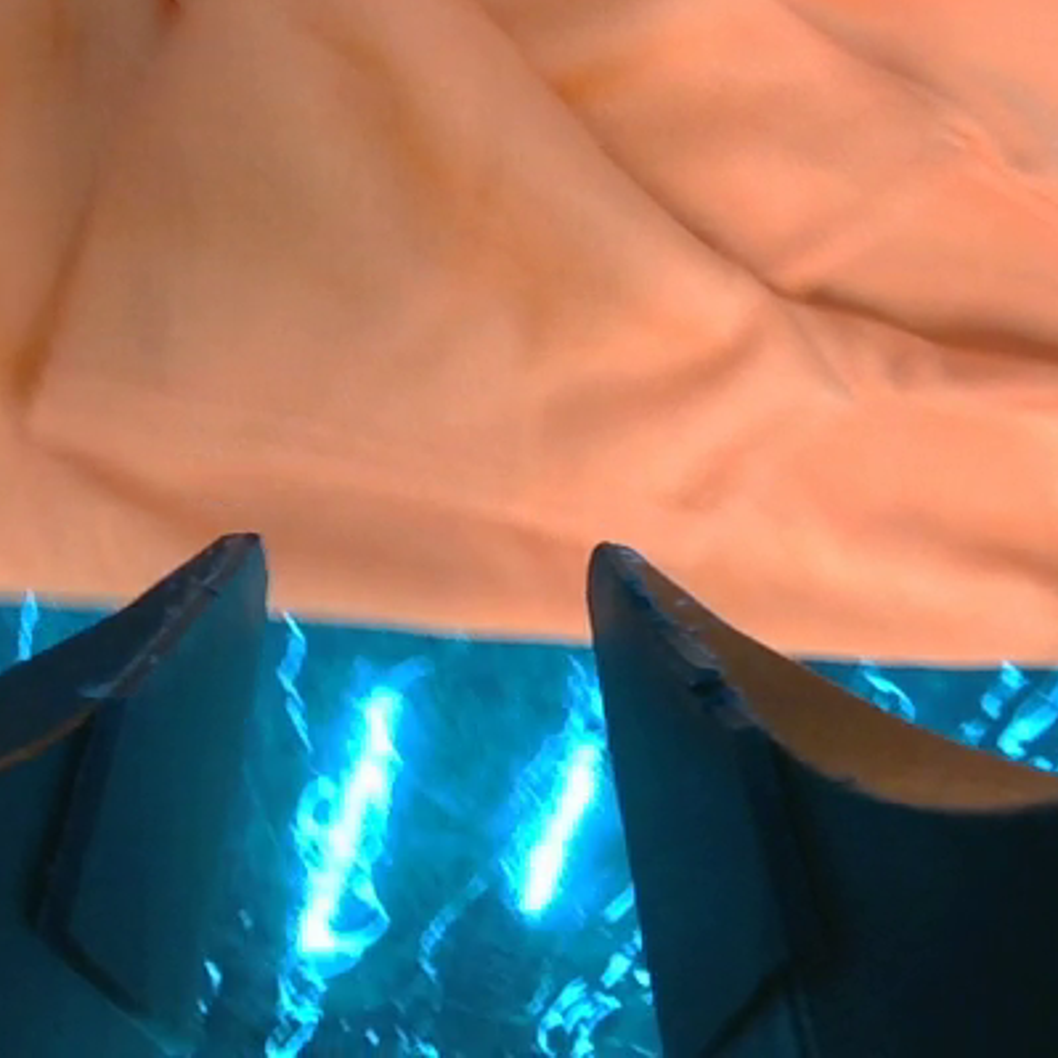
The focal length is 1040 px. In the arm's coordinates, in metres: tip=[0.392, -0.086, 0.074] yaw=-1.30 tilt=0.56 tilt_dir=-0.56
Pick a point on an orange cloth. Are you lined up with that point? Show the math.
Orange cloth: pixel (430, 184)
Going straight down, the gripper lands at: (294, 390)
Error right in the picture: about 0.028 m
Error up in the picture: about 0.038 m
Picture right, in the arm's axes = (cos(yaw), sin(yaw)) = (cos(-1.30), sin(-1.30)) = (0.267, -0.964)
Picture up, in the arm's axes = (-sin(yaw), cos(yaw)) = (0.964, 0.267)
Move = error right * picture right + error up * picture up = 0.028 * (0.267, -0.964) + 0.038 * (0.964, 0.267) = (0.044, -0.017) m
Target = tip + move = (0.392, -0.086) + (0.044, -0.017) = (0.436, -0.103) m
Length of the move = sqrt(0.044^2 + (-0.017)^2) = 0.047 m
Lined up (within 0.02 m)? 0.047 >= 0.02, so no
